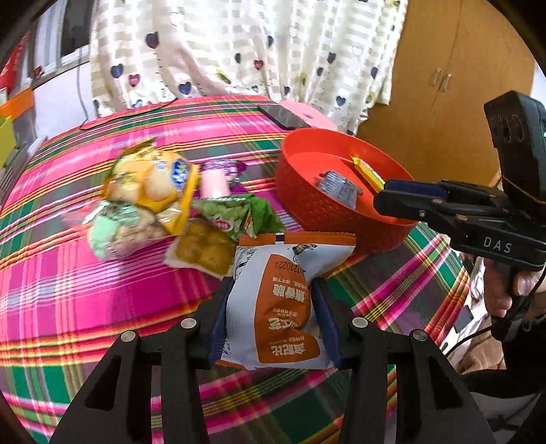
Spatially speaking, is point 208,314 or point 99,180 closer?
point 208,314

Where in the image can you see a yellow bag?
[154,181]

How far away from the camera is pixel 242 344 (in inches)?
3.43

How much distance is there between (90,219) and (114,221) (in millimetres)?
31

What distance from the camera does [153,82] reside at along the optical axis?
483mm

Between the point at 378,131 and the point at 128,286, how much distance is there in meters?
1.142

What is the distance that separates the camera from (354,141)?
12.93 inches

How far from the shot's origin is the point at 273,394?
11.9 cm

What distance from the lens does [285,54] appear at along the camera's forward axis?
593mm

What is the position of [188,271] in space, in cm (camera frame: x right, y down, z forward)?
(-7.4, 3.7, 17.5)

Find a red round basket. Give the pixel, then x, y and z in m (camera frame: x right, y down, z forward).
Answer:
(328, 219), at (0.056, -0.010, 0.203)

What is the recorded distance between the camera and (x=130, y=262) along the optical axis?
165 millimetres

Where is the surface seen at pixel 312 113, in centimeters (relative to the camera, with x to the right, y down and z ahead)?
(16.0, -44.7, 71.7)

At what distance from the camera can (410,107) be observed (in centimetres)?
68.8

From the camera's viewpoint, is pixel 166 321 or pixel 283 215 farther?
pixel 283 215

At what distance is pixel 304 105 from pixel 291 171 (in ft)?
2.334

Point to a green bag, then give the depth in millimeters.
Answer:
[235, 215], 153 millimeters

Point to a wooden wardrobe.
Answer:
(444,85)

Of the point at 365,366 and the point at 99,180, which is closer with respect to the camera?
the point at 365,366

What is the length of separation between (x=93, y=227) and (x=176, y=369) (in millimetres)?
157

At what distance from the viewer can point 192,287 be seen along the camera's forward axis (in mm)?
165
